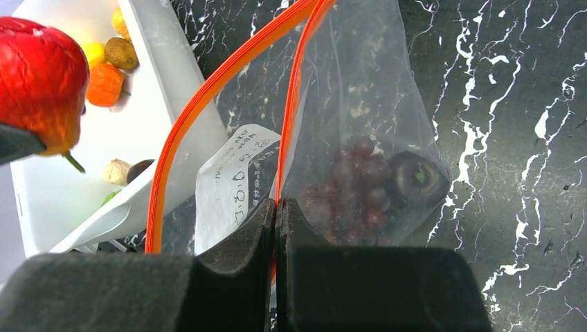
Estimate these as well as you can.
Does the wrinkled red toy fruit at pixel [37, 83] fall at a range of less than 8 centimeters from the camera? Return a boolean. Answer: false
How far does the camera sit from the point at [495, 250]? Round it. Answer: 29 centimeters
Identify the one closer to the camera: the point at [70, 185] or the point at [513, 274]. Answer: the point at [513, 274]
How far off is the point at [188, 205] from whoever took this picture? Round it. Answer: 47 centimeters
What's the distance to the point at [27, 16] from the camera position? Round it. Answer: 49 centimeters
